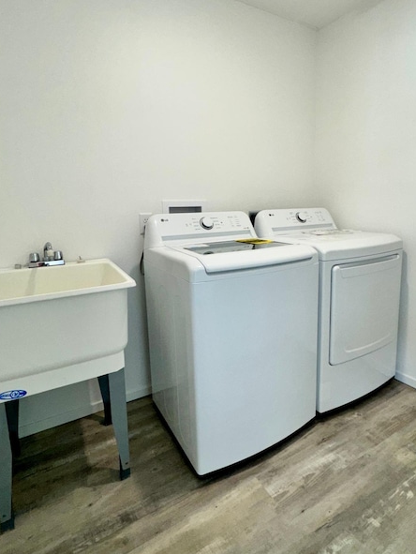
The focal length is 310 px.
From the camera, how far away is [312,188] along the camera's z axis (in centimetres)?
228

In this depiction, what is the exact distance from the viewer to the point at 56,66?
1.43m

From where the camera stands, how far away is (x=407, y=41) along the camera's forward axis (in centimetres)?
149

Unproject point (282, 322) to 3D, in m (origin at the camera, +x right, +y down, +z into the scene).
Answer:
(0.32, 0.19, 1.30)

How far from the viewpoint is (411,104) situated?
153 cm

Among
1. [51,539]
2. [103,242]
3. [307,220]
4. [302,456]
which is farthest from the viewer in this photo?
[307,220]

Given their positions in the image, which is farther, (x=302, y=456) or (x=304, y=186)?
(x=304, y=186)

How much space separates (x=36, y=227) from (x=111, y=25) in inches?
41.1

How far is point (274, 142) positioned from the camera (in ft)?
6.68

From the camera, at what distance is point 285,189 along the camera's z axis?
216 cm

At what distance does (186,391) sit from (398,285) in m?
1.28

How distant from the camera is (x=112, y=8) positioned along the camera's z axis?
148 centimetres

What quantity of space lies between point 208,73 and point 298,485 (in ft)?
6.84

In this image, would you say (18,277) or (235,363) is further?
(18,277)

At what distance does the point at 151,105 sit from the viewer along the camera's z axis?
64.3 inches

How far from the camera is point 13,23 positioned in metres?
1.34

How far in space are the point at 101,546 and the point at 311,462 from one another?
826mm

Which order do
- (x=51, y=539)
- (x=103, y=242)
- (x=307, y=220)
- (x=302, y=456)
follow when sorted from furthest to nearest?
(x=307, y=220)
(x=103, y=242)
(x=302, y=456)
(x=51, y=539)

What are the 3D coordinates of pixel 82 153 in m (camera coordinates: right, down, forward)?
(-0.60, -0.61, 1.55)

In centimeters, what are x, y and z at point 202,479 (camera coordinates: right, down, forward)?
(-1, 81, 136)

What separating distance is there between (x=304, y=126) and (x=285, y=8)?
0.71 meters

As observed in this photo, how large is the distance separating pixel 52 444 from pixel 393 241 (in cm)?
200

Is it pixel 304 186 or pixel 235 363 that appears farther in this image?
pixel 304 186
